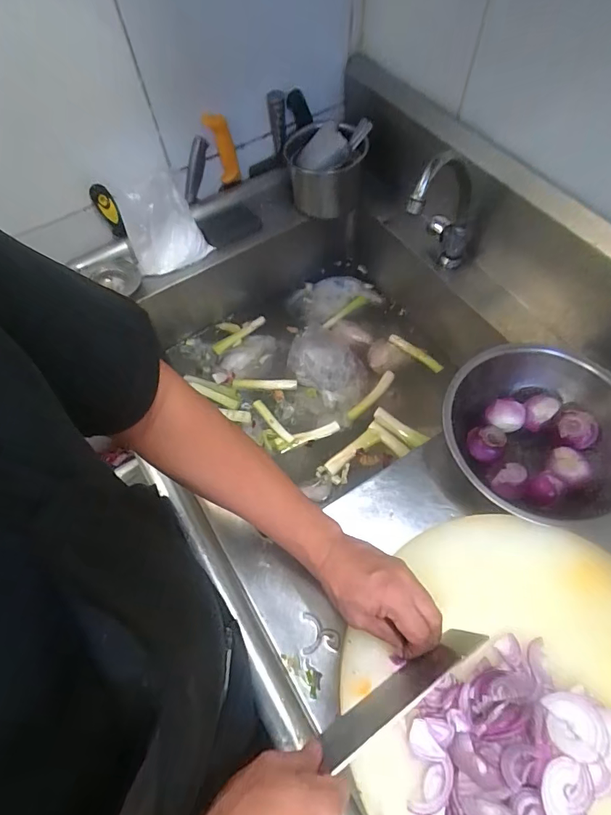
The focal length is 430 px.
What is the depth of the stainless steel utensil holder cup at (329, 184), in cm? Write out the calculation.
Endpoints: (326, 122), (326, 220)
Actual span ≈ 18.1 cm
Span in the image = 220 − 122 = 98 px
Distance = focal length × actual span ÷ span in the image = 430 × 18.1 ÷ 98 = 79.4 cm
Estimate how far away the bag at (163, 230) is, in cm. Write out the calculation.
Endpoints: (137, 185), (182, 269)
Actual span ≈ 16.3 cm
Span in the image = √((182 − 137)² + (269 − 185)²) = 95 px
Distance = focal length × actual span ÷ span in the image = 430 × 16.3 ÷ 95 = 73.8 cm
